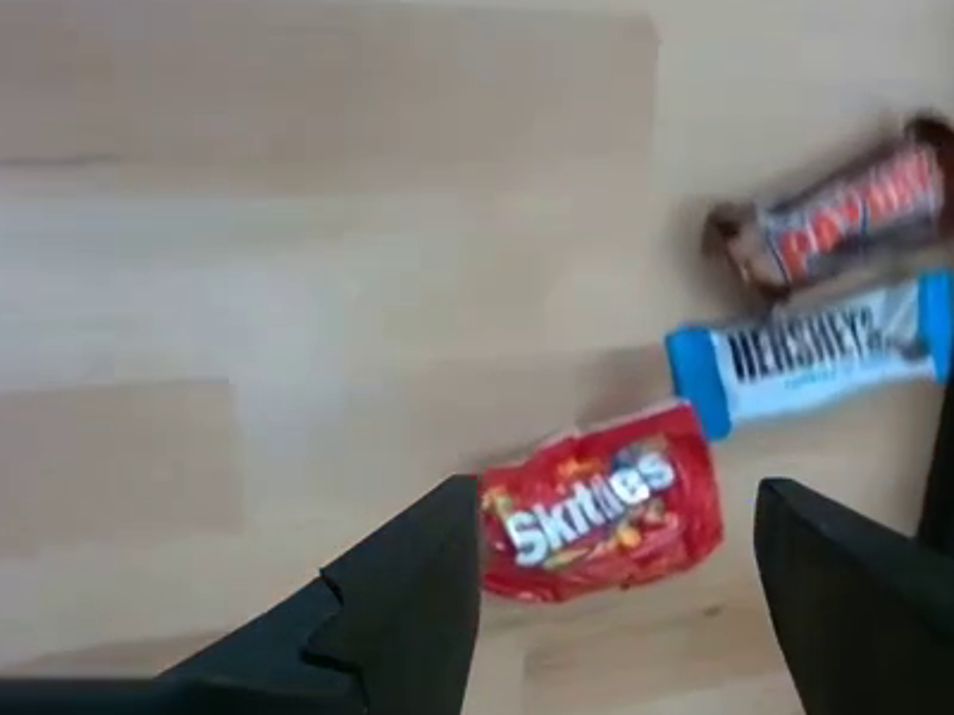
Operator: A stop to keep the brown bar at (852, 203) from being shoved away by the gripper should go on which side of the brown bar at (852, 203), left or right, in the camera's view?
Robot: right
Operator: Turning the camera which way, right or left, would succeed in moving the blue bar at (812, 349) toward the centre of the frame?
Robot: right
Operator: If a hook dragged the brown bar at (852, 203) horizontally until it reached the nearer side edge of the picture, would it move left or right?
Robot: right
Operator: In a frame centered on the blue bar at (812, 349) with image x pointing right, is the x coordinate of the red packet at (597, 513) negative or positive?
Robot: negative
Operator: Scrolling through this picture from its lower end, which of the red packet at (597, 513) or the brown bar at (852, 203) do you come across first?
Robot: the red packet
